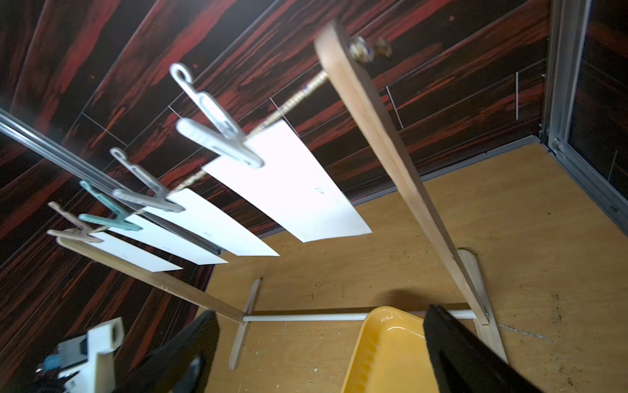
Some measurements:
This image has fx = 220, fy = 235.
Operator: Would a move to the left bring the gripper in line with the yellow tray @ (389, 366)? Format: JSON
Robot: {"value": false}
Operator: How far into the scene is the teal clothespin @ (116, 223), counting from the camera in centimetres? Format: JSON
Robot: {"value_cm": 28.2}
Operator: In the approach direction, what's the distance between the fingertips and the yellow tray in centimetres? Format: JSON
Robot: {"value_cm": 16.4}
Operator: Please report the up or down distance, in the wrist camera image, between the gripper's pointing line and the yellow tray. I need it in centimetres. Format: JSON Count down as positive.
Robot: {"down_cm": 34.6}
Operator: So is the teal clothespin @ (116, 223) left of the fingers, or right of them? Format: JSON
Robot: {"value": "left"}
